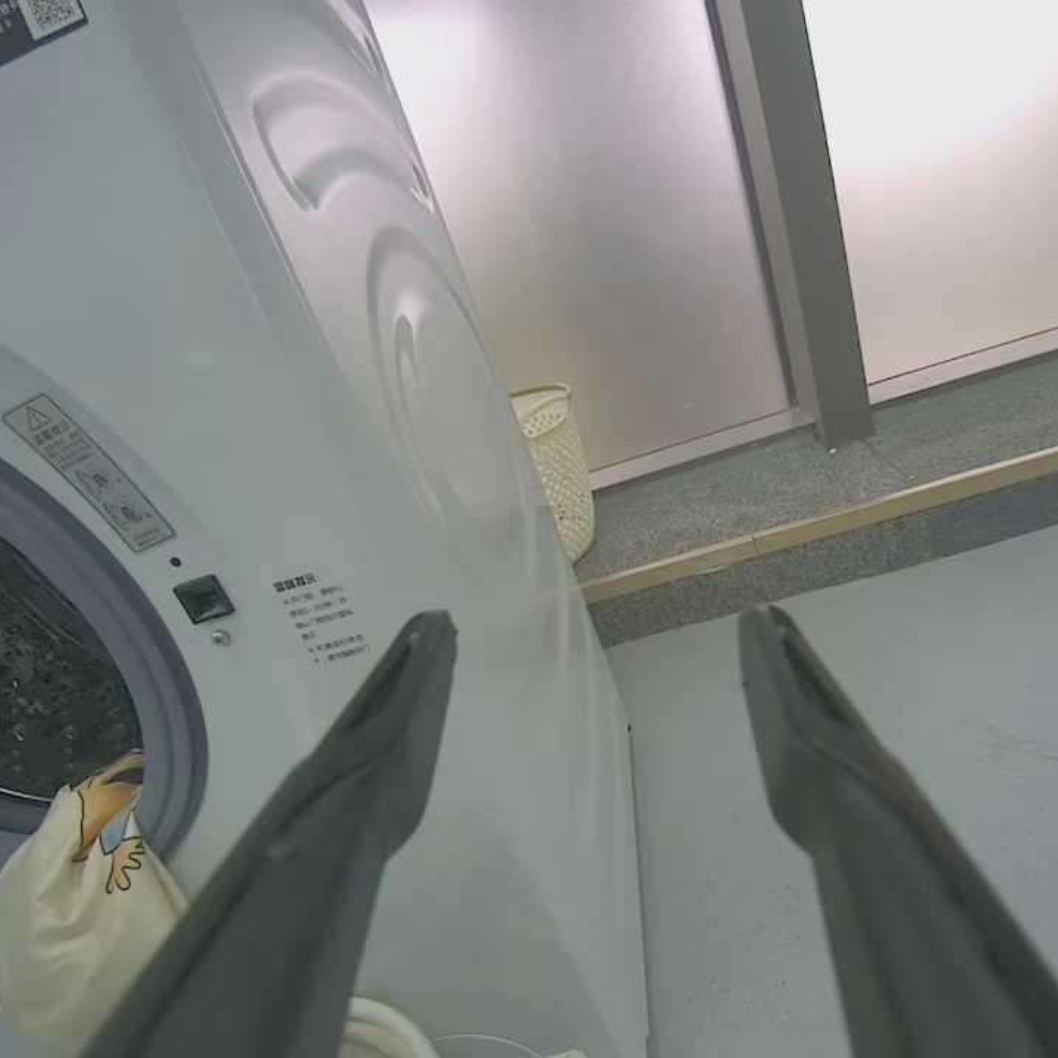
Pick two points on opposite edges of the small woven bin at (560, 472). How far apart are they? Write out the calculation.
True size ≈ 27.0 cm
Endpoints: (539, 387), (581, 555)
Size in the image = √((581 − 539)² + (555 − 387)²) = 173 px
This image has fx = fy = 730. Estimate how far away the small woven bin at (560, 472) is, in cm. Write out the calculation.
Depth = focal length × true size / size in the image = 730 × 27.0 / 173 = 113.9 cm
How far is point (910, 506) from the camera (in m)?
1.026
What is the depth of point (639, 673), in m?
1.043
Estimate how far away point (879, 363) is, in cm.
131.6
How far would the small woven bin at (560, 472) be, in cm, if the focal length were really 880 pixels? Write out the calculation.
Depth = focal length × true size / size in the image = 880 × 27.0 / 173 = 137.3 cm
